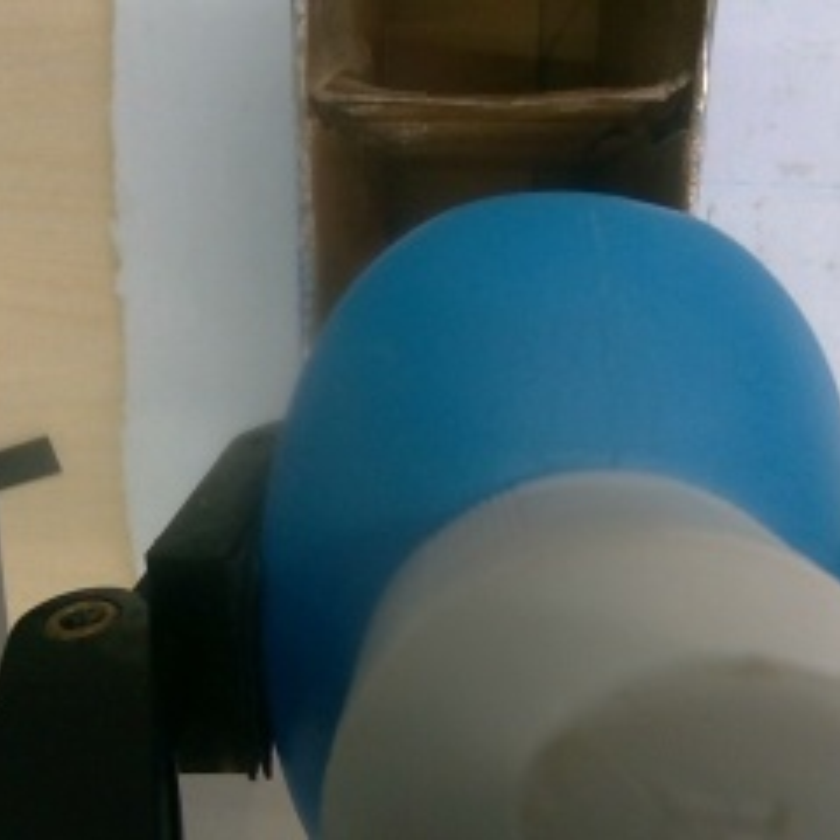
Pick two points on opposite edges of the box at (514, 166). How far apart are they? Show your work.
Physical size ≈ 10.2 cm
Endpoints: (306, 166), (694, 166)
Size in the image = 694 - 306 = 388 px
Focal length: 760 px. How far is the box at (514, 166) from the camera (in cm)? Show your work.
Depth = focal length * physical size / size in the image = 760 * 10.2 / 388 = 20.0 cm
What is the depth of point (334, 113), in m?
0.22
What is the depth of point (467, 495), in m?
0.08
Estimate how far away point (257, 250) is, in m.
0.37
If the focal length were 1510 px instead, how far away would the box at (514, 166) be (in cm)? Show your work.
Depth = focal length * physical size / size in the image = 1510 * 10.2 / 388 = 39.7 cm
